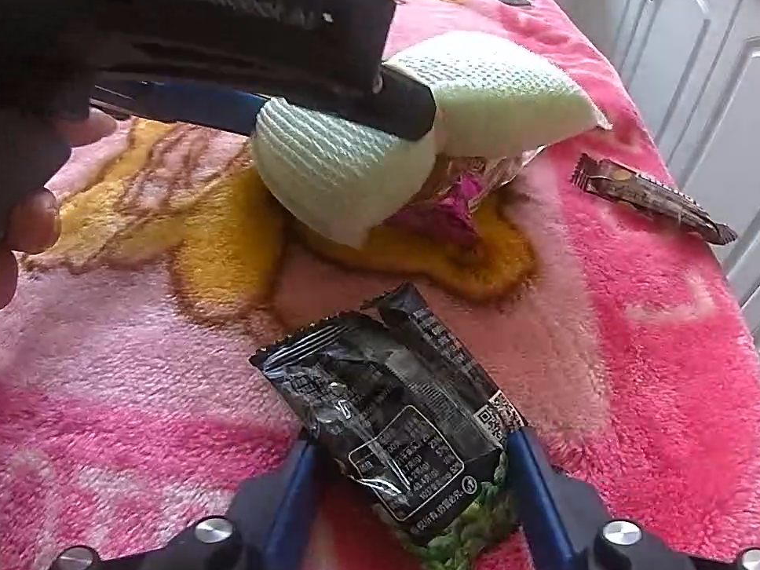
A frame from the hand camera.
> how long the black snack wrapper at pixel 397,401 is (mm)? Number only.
72
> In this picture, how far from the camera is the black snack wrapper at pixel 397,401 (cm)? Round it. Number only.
11
